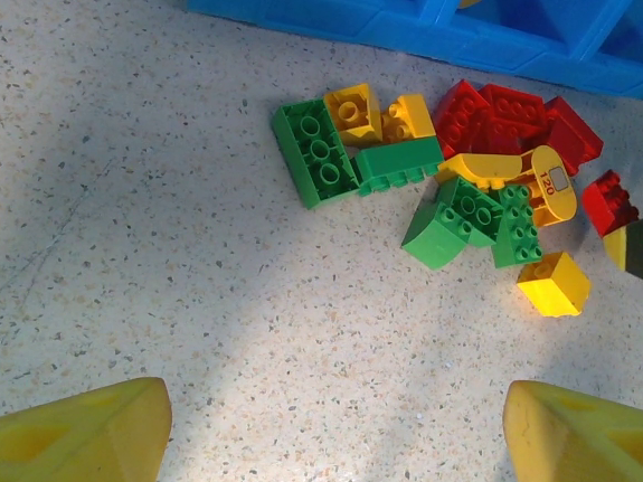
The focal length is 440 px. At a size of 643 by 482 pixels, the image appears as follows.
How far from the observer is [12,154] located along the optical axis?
0.218m

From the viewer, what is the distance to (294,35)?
305 mm

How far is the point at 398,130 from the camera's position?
296 mm

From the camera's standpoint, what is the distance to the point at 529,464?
0.267 feet

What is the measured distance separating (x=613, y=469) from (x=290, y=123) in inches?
9.70

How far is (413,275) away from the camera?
0.997 ft

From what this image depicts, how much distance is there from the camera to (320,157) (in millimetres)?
277

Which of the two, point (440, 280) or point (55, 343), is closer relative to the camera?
point (55, 343)

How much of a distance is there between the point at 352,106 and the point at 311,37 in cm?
6.6

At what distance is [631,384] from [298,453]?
31.9cm

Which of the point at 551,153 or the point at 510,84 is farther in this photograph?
the point at 510,84

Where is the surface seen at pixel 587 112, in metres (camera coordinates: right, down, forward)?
(0.273, -0.132, 0.438)

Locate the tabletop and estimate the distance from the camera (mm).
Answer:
[140, 255], 233 mm

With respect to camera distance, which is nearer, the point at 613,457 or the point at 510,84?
the point at 613,457

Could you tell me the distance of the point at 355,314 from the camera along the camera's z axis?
0.914 ft

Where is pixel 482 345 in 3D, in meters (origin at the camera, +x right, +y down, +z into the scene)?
(0.119, 0.077, 0.317)

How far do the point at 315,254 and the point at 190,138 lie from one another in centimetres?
10.3

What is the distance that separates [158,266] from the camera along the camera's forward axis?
0.235 metres
